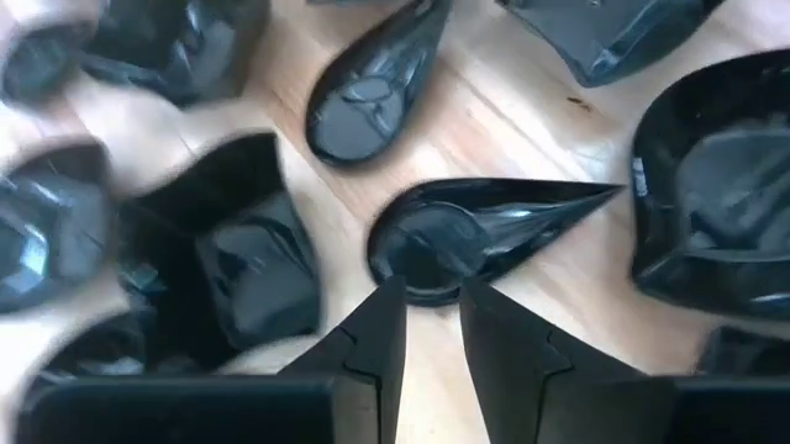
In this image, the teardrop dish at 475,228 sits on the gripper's right.
